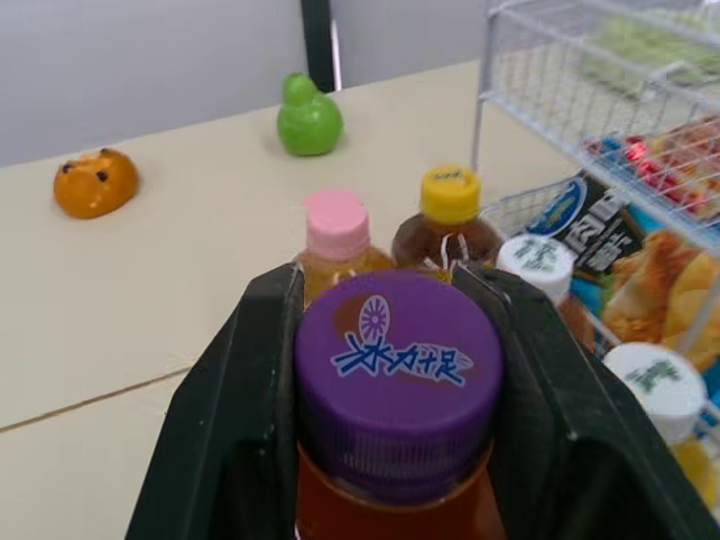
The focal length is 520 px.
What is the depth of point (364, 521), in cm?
7.3
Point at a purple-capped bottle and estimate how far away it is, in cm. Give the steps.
Pixel: (401, 363)
Edge pixels: (392, 270), (408, 503)
Size in the image = √((408 − 392)² + (503 − 270)²) = 234 px
Actual size ≈ 3.3 cm
Depth = focal length × actual size ÷ size in the image = 520 × 3.3 ÷ 234 = 7.3 cm
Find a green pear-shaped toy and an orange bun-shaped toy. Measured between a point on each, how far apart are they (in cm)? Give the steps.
Green pear-shaped toy: pixel (311, 125), depth ≈ 55.4 cm
Orange bun-shaped toy: pixel (95, 181), depth ≈ 51.2 cm
Gap in the image plane ≈ 22.3 cm
Depth gap = 55.4 − 51.2 = 4.2 cm
Total distance = √(gap in the image plane² + depth gap²) = √(22.3² + 4.2²) = 22.7 cm
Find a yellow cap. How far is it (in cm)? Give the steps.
Pixel: (450, 195)
Edge pixels: (421, 194), (479, 194)
Size in the image = 479 − 421 = 58 px
Actual size ≈ 2.8 cm
Depth = focal length × actual size ÷ size in the image = 520 × 2.8 ÷ 58 = 25.1 cm
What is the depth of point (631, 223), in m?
0.302
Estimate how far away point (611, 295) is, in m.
0.302
